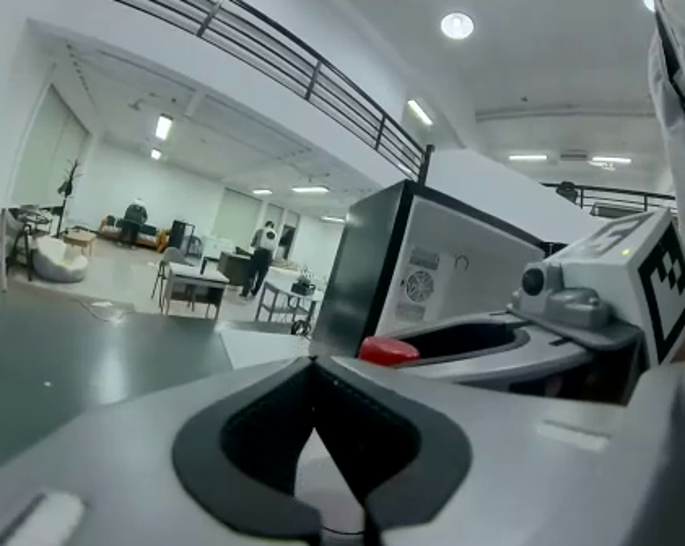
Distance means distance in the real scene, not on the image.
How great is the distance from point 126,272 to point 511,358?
5.08 m

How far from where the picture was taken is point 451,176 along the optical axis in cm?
446.1

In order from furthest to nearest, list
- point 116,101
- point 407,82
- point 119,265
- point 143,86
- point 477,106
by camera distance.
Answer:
point 477,106
point 407,82
point 119,265
point 116,101
point 143,86

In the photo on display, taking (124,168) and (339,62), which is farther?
(124,168)

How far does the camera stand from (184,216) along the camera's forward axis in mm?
5720

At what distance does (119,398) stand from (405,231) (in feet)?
5.34

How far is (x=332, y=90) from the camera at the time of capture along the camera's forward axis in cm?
300.4

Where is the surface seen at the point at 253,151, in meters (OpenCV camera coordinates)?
(-1.596, -2.182, 3.880)

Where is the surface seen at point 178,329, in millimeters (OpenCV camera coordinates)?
(-1548, 587, 2047)

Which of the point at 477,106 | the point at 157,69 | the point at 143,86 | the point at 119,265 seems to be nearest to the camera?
the point at 157,69

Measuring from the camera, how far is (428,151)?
4854 mm

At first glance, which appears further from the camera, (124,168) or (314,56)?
(124,168)

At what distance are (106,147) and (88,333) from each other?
587.1 cm

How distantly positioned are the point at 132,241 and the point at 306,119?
587.1 cm

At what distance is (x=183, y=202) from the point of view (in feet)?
18.31

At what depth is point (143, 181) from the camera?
4.82 m

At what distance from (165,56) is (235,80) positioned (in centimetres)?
75.6

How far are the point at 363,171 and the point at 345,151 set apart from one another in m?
0.48

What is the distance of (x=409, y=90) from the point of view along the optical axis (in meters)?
4.51

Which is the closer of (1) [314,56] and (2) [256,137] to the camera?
(1) [314,56]

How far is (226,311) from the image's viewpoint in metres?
3.61

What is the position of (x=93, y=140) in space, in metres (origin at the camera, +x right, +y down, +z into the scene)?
(-6.011, -3.052, 3.586)

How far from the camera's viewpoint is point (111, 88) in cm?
201.5
